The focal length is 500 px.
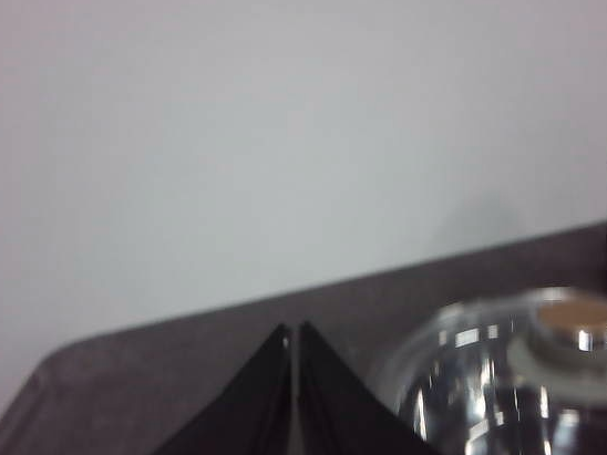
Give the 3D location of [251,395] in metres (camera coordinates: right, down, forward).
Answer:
(-0.009, 0.030, 0.090)

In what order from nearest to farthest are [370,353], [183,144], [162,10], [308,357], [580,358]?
1. [308,357]
2. [580,358]
3. [370,353]
4. [162,10]
5. [183,144]

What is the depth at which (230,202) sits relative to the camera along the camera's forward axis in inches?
29.50

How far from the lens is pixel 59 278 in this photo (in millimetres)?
756

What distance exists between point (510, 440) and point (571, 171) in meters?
0.558

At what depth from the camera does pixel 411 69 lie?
0.716 metres

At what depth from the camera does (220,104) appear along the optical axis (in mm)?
703

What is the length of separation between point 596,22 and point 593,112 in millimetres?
130

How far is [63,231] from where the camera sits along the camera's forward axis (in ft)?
2.411

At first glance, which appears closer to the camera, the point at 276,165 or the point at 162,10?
the point at 162,10

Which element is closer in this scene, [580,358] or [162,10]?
[580,358]

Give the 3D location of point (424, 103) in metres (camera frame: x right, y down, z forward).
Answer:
(0.177, -0.182, 0.734)

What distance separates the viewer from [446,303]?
0.685 meters

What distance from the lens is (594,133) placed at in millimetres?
781

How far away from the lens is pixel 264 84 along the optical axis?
70.1 centimetres

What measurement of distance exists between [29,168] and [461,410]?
2.080ft

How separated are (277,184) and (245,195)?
0.051 m

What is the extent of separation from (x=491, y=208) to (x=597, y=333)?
582 millimetres

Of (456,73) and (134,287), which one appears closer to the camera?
(456,73)

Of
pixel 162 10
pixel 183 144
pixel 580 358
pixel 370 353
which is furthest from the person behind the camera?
pixel 183 144

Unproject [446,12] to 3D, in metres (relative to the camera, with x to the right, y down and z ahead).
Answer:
(0.200, -0.299, 0.698)

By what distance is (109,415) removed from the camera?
1.989 feet

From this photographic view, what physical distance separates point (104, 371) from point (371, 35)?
1.950 ft
